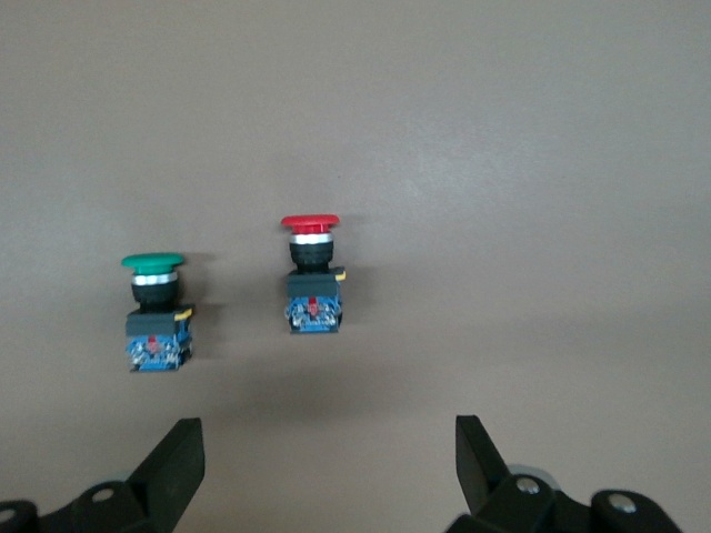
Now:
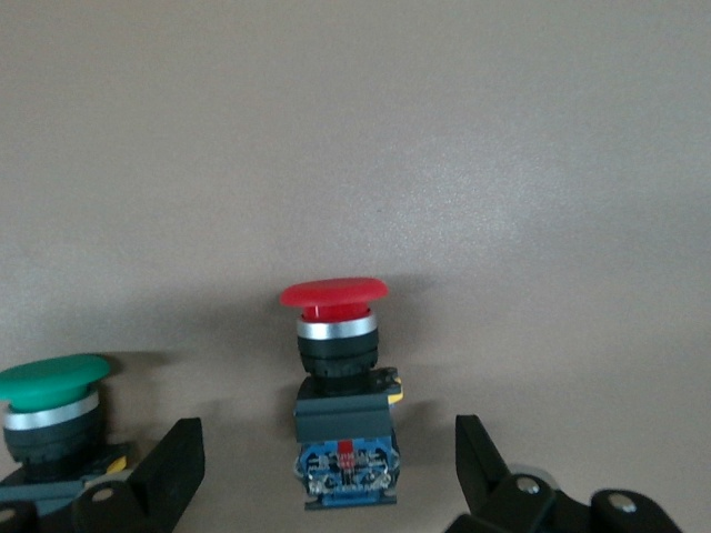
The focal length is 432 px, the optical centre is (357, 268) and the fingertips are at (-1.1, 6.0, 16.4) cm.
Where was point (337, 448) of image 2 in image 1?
[308, 301]
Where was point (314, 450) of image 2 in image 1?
[296, 302]
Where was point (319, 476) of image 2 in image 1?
[298, 316]
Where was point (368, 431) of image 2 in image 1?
[324, 293]
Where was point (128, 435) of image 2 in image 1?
[191, 300]
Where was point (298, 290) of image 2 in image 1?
[289, 219]
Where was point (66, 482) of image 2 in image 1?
[164, 314]
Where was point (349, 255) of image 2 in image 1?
[321, 202]
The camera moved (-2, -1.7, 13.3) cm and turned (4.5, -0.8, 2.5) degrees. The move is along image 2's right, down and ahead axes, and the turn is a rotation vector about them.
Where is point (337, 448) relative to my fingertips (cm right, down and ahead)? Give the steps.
Same point in image 1: (308, 301)
Lens distortion: small
Corrected for the turn = (308, 301) rotated by (-4.5, 0.8, -2.5) degrees = (316, 337)
Parallax in y = 337 - 448 = -111 px
Pixels from centre = 337 - 268 = 69 px
Depth = (focal length * move down - pixels from centre * move ahead) / parallax = (432 * (-1.7) - 69 * 13.3) / (-111) = (-734.4 - 917.7) / (-111) = -1652.1 / (-111) = 14.9 cm
Right of the camera = (x - centre x) * depth / focal length = (337 - 357) * 14.9 / 432 = -0.7 cm
Down from the camera = (y - centre y) * depth / focal length = (448 - 268) * 14.9 / 432 = 6.2 cm
Offset = (right, down, depth) - fingertips = (-0.7, 6.2, 14.9) - (-1.1, 6.0, 16.4) = (0.4, 0.2, -1.5) cm
Would closing now pinch that exact spot? yes
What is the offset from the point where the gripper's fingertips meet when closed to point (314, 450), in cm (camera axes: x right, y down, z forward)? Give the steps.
Same point in image 1: (296, 302)
Lens distortion: small
Corrected for the turn = (296, 302) rotated by (-4.5, 0.8, -2.5) degrees = (304, 339)
Parallax in y = 339 - 450 = -111 px
Pixels from centre = 339 - 268 = 71 px
Depth = (focal length * move down - pixels from centre * move ahead) / parallax = (432 * (-1.7) - 71 * 13.3) / (-111) = (-734.4 - 944.3) / (-111) = -1678.7 / (-111) = 15.1 cm
Right of the camera = (x - centre x) * depth / focal length = (314 - 357) * 15.1 / 432 = -1.5 cm
Down from the camera = (y - centre y) * depth / focal length = (450 - 268) * 15.1 / 432 = 6.4 cm
Offset = (right, down, depth) - fingertips = (-1.5, 6.4, 15.1) - (-1.1, 6.0, 16.4) = (-0.4, 0.4, -1.3) cm
Would closing now pinch that exact spot? yes
